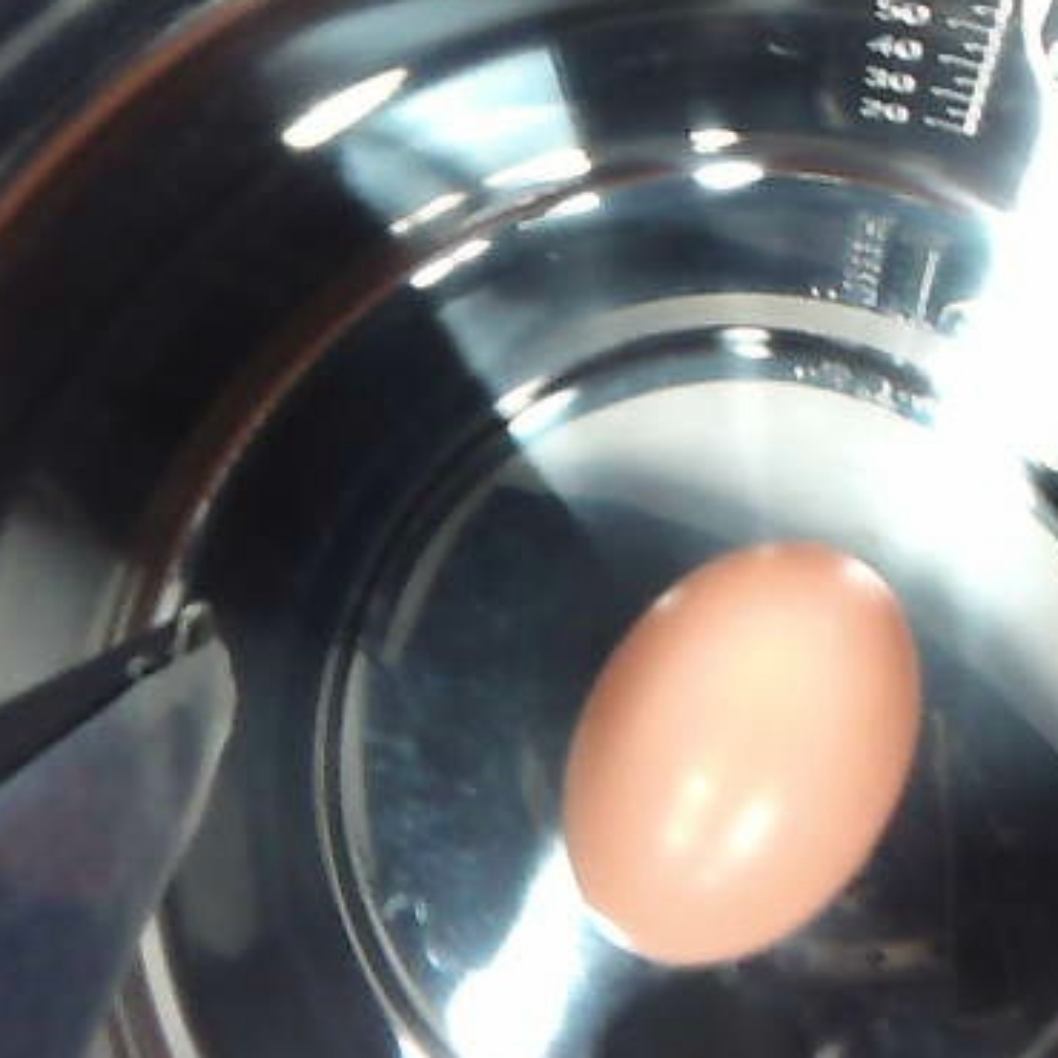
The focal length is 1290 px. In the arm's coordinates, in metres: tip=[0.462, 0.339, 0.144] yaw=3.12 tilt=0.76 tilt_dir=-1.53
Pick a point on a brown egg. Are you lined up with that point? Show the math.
Brown egg: pixel (744, 749)
Spot straight below the gripper: (692, 696)
Error right in the image ≈ 0.006 m
Error up in the image ≈ -0.007 m
Image right, in the arm's axes = (cos(yaw), sin(yaw)) = (cos(3.12), sin(3.12)) = (-1.000, 0.022)
Image up, in the arm's axes = (-sin(yaw), cos(yaw)) = (-0.022, -1.000)
Move = error right · image right + error up · image up = 0.006 · (-1.000, 0.022) + (-0.007) · (-0.022, -1.000) = (-0.006, 0.007) m
Target = tip + move = (0.462, 0.339) + (-0.006, 0.007) = (0.456, 0.346) m
Distance to move = √((-0.006)² + 0.007²) = 0.009 m
Lined up (within 0.02 m)? 0.009 < 0.02, so yes
